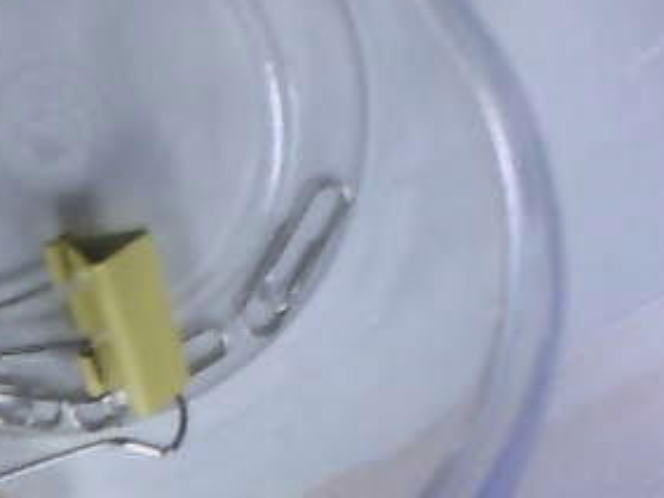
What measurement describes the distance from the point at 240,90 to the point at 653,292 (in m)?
0.081

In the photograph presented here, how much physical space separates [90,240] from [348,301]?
44 millimetres

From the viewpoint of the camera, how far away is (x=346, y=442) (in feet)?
0.611

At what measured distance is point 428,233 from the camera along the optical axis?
0.175m

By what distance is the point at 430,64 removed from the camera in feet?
0.539

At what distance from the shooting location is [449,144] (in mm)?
170

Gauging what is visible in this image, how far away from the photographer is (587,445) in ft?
0.899

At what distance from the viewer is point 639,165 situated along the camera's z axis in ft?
0.591

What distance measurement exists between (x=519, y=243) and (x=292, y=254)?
3.8cm

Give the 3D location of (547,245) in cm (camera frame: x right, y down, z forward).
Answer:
(3.5, -0.1, 18.1)

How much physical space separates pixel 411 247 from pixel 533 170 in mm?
23

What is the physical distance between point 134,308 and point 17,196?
2.5 centimetres

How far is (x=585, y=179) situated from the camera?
0.586 feet

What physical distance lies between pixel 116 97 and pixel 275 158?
2.6 cm

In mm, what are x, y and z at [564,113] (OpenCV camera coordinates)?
(36, -21, 173)

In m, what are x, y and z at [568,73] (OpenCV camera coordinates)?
(0.036, -0.027, 0.171)

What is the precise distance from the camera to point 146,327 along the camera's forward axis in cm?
15.3

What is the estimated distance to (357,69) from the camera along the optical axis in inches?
6.35
